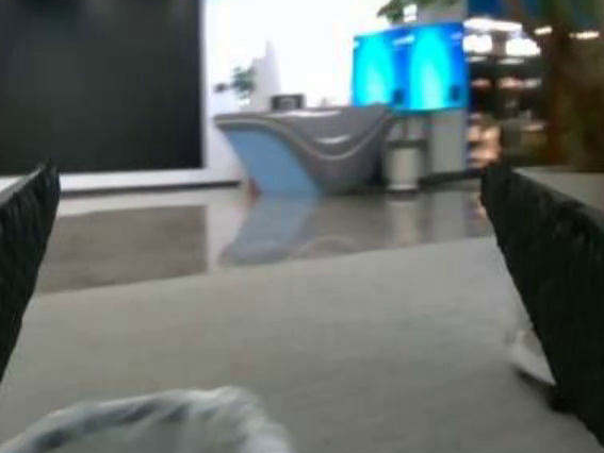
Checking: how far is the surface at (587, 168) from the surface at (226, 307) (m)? About 1.36 m.
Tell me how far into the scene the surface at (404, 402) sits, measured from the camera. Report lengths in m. 1.40 m.
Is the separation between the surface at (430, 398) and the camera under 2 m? Yes.
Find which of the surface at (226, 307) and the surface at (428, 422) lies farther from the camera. It's the surface at (226, 307).
